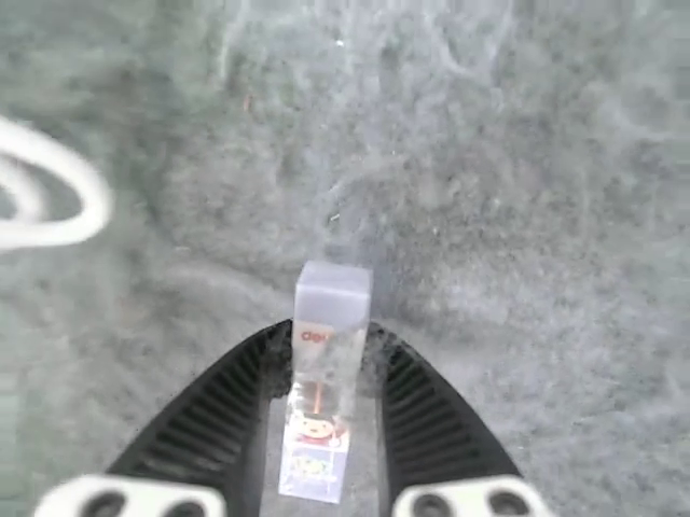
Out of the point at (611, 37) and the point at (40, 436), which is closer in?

point at (611, 37)

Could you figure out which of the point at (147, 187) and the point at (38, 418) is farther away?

point at (38, 418)

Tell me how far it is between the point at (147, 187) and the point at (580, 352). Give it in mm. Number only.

154

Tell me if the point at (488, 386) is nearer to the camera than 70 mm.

no

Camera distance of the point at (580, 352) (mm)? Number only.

163

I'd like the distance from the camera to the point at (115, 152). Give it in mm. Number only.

158

